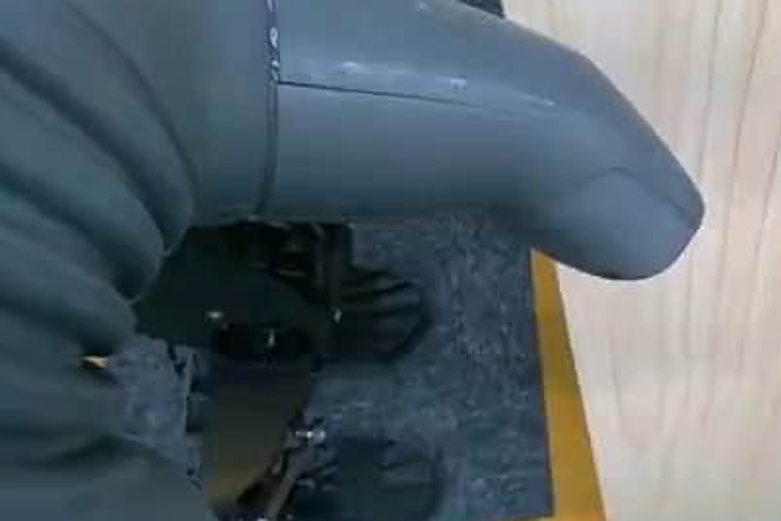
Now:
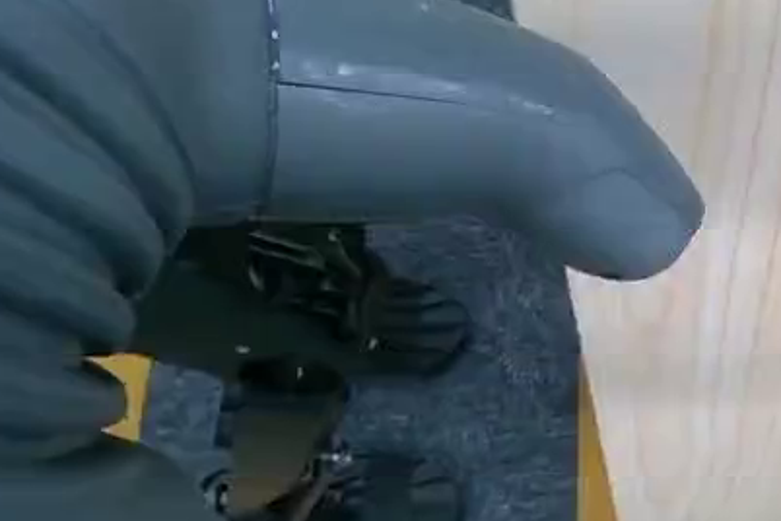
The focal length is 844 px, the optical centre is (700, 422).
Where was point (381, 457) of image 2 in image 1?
[351, 443]
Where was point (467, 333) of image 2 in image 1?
[424, 315]
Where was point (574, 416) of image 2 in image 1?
[539, 387]
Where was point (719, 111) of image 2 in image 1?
[679, 0]
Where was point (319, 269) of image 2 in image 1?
[283, 229]
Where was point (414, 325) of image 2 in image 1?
[371, 310]
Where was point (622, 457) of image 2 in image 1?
[598, 396]
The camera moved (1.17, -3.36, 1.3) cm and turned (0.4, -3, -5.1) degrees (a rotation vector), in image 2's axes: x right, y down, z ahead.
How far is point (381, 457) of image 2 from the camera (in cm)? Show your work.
Same point in image 1: (351, 443)
Lens distortion: small
Corrected for the turn = (351, 443) rotated by (-0.4, 3, 5.1) degrees = (401, 420)
Shift in y = 420 - 457 = -37 px
Pixels from centre = 420 - 422 = -2 px
Depth = (focal length * move down - pixels from centre * move ahead) / shift = (844 * (-3.36) - (-2) * 1.3) / (-37) = (-2835.84 - (-2.6)) / (-37) = -2833.24 / (-37) = 76.6 cm
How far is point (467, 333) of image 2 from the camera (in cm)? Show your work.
Same point in image 1: (424, 315)
Lens distortion: small
Corrected for the turn = (424, 315) rotated by (-0.4, 3, 5.1) degrees = (482, 301)
Shift in y = 301 - 333 = -32 px
Pixels from centre = 301 - 422 = -121 px
Depth = (focal length * move down - pixels from centre * move ahead) / shift = (844 * (-3.36) - (-121) * 1.3) / (-32) = (-2835.84 - (-157.3)) / (-32) = -2678.54 / (-32) = 83.7 cm
